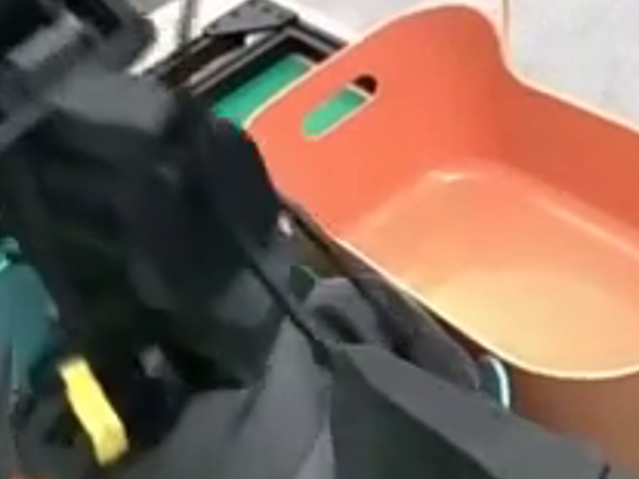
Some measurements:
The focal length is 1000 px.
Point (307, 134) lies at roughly 701 mm from the camera.
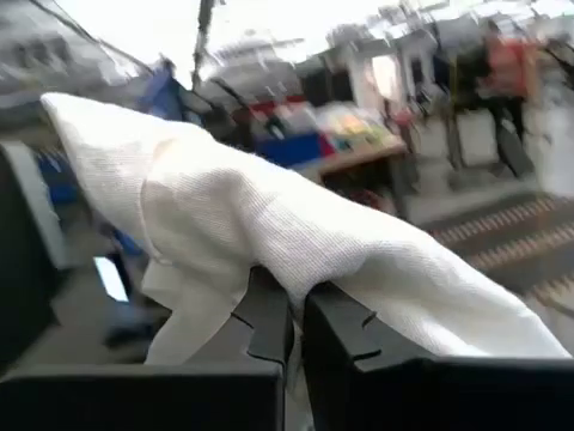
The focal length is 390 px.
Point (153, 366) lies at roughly 35 mm from the camera.
